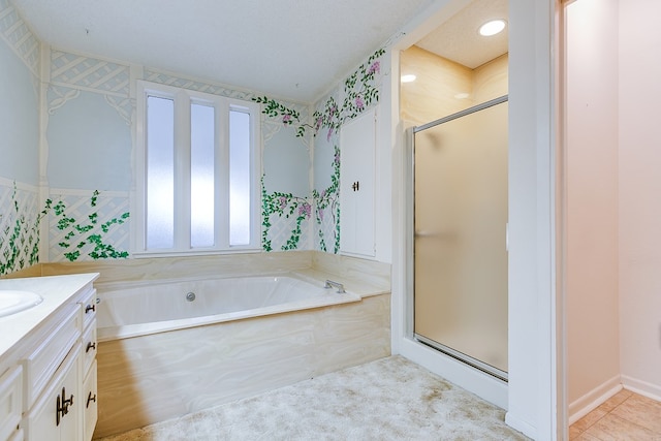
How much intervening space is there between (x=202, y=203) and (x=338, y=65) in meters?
1.75

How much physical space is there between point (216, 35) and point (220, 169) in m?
1.15

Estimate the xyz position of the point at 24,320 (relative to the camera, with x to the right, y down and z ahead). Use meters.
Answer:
(-0.76, 0.25, 0.77)

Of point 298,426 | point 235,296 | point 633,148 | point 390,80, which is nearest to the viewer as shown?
point 298,426

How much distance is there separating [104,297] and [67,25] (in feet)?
6.18

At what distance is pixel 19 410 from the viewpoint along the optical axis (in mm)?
687

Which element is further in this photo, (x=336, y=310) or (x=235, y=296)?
(x=235, y=296)

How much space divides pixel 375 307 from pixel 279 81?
2195mm

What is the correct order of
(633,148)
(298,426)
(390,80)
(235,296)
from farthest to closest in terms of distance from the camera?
(235,296), (390,80), (633,148), (298,426)

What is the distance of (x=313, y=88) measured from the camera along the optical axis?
10.2 feet

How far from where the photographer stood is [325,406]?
1695 mm

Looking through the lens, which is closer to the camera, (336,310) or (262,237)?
(336,310)

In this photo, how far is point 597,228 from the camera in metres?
1.70

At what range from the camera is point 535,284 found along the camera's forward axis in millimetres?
1396

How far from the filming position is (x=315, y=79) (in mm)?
2910

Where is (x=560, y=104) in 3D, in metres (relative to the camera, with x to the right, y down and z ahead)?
(0.98, -0.50, 1.34)

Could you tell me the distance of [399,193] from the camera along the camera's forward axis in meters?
2.35

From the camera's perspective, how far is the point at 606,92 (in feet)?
5.81

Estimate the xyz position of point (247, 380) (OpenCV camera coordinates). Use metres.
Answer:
(-0.47, 0.91, 1.78)

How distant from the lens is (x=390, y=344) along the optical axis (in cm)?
234

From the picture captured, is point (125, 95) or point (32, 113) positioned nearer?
point (32, 113)

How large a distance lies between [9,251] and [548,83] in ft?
9.67

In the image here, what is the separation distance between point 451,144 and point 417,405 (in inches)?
61.4
